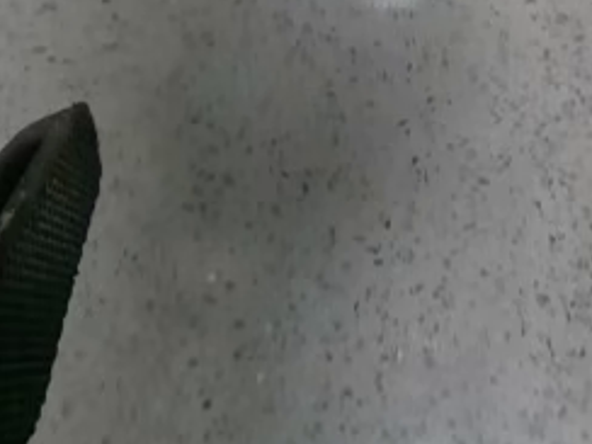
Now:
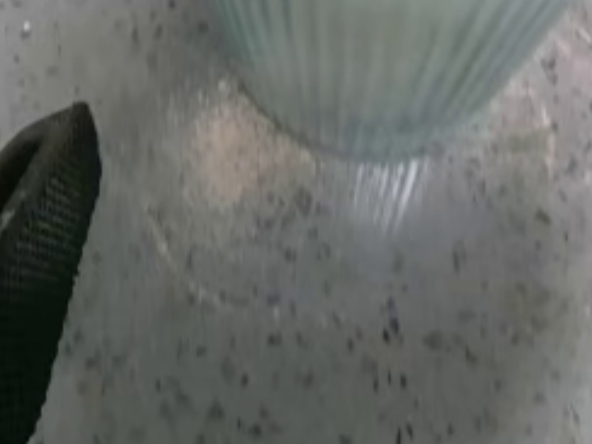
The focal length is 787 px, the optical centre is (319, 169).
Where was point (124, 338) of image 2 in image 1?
out of view
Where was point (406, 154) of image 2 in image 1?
out of view
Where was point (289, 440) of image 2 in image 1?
[346, 42]
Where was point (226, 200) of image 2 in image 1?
out of view
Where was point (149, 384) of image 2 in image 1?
[269, 13]
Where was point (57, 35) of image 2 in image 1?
out of view
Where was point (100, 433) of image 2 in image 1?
[243, 37]
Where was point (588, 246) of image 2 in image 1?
out of view
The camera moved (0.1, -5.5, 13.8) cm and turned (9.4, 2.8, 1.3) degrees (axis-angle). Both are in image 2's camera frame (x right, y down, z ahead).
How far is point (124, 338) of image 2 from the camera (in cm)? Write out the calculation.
In image 1: out of view, so can't triangulate
Estimated depth ≈ 16.7 cm
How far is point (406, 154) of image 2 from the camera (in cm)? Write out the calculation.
In image 1: out of view, so can't triangulate
Estimated depth ≈ 17.8 cm
